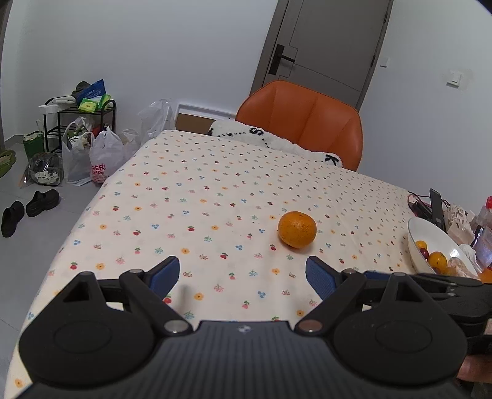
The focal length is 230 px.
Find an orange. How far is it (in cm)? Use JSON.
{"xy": [297, 229], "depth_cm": 23.5}
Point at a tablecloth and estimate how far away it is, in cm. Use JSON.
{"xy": [215, 190], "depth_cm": 31.0}
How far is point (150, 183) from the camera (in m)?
0.283
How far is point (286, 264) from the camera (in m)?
0.230
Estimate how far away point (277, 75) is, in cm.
145.4
